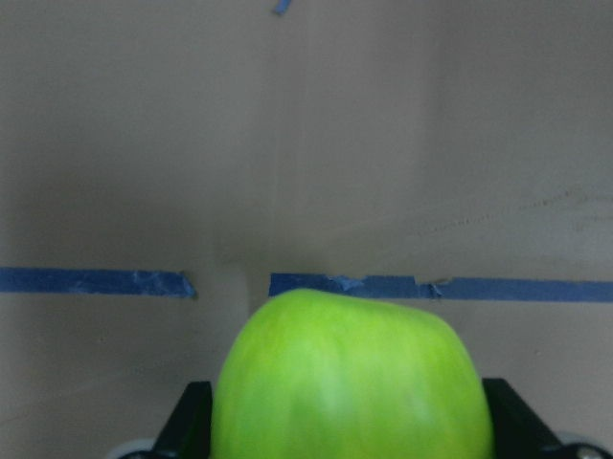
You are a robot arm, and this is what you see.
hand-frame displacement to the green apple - 5 millimeters left, 12 millimeters up and 16 millimeters back
